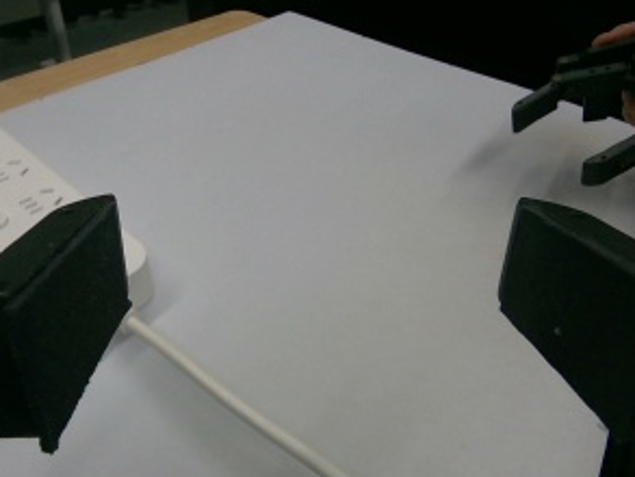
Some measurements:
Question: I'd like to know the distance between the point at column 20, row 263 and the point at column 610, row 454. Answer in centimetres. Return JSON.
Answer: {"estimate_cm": 29.7}

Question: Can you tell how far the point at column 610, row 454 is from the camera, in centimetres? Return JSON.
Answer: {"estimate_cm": 25.9}

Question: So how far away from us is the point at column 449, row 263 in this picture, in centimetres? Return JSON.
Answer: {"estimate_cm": 33.6}

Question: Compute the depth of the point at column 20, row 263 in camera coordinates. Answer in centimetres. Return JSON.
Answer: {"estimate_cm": 6.9}

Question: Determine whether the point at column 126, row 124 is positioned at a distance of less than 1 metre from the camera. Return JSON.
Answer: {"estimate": true}

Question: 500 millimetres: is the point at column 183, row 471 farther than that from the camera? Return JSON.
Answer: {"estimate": false}

